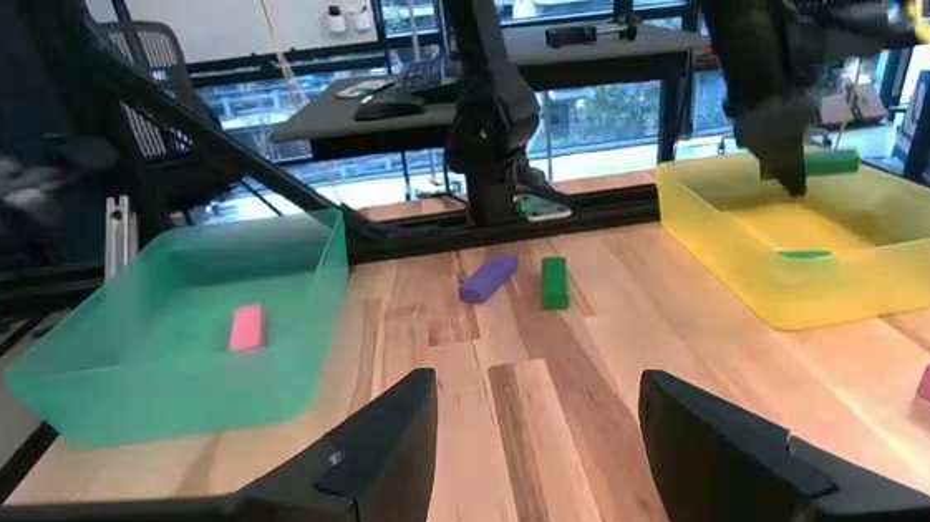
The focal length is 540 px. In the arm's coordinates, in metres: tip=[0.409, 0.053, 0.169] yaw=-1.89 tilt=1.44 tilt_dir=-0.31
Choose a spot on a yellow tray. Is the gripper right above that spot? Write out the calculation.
Yellow tray: at (889, 264)
Going straight down, the gripper lands: below the image
Error right in the image ≈ 0.263 m
Error up in the image ≈ 0.272 m
Image right, in the arm's axes = (cos(yaw), sin(yaw)) = (cos(-1.89), sin(-1.89)) = (-0.314, -0.949)
Image up, in the arm's axes = (-sin(yaw), cos(yaw)) = (0.949, -0.314)
Move = error right · image right + error up · image up = 0.263 · (-0.314, -0.949) + 0.272 · (0.949, -0.314) = (0.176, -0.335) m
New position = tip + move = (0.409, 0.053) + (0.176, -0.335) = (0.585, -0.282) m
Distance to move = √(0.176² + (-0.335)²) = 0.378 m
Lined up (within 0.02 m)? 0.378 ≥ 0.02, so no
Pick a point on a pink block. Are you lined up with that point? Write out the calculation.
Pink block: at (246, 325)
Going straight down, the gripper lands: below the image
Error right in the image ≈ -0.246 m
Error up in the image ≈ 0.304 m
Image right, in the arm's axes = (cos(yaw), sin(yaw)) = (cos(-1.89), sin(-1.89)) = (-0.314, -0.949)
Image up, in the arm's axes = (-sin(yaw), cos(yaw)) = (0.949, -0.314)
Move = error right · image right + error up · image up = -0.246 · (-0.314, -0.949) + 0.304 · (0.949, -0.314) = (0.366, 0.138) m
New position = tip + move = (0.409, 0.053) + (0.366, 0.138) = (0.775, 0.191) m
Distance to move = √(0.366² + 0.138²) = 0.391 m
Lined up (within 0.02 m)? 0.391 ≥ 0.02, so no
